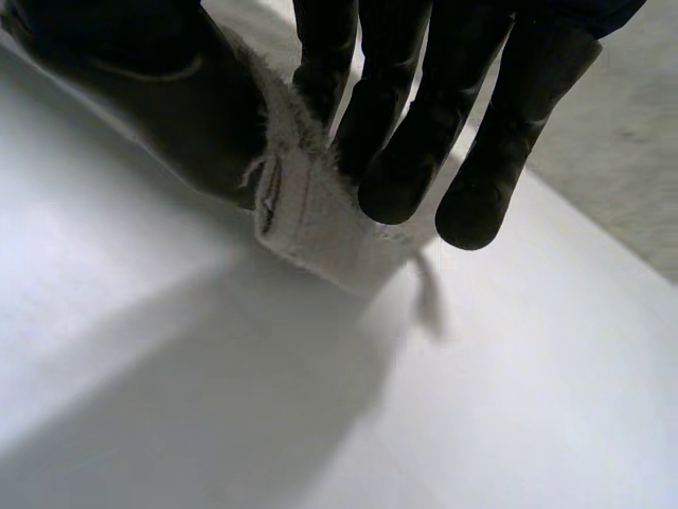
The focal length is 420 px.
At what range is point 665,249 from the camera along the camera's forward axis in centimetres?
55.4

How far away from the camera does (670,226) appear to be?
0.54m

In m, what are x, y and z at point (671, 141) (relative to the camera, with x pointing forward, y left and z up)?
(0.512, -0.416, 0.136)

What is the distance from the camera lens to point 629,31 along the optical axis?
1.626 ft

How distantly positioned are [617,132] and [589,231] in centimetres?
13.3

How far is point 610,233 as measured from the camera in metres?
0.58

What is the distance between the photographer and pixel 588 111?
0.54m

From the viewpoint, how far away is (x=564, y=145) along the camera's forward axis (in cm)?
57.2

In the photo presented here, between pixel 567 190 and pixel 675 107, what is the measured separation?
0.15m

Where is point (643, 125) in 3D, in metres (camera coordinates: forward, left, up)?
(0.520, -0.388, 0.158)

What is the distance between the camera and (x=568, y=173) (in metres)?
0.58

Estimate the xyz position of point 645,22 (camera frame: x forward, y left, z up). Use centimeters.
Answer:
(48.6, -36.4, 26.8)

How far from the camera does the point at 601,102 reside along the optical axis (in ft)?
1.75

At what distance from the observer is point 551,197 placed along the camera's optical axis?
0.57 metres
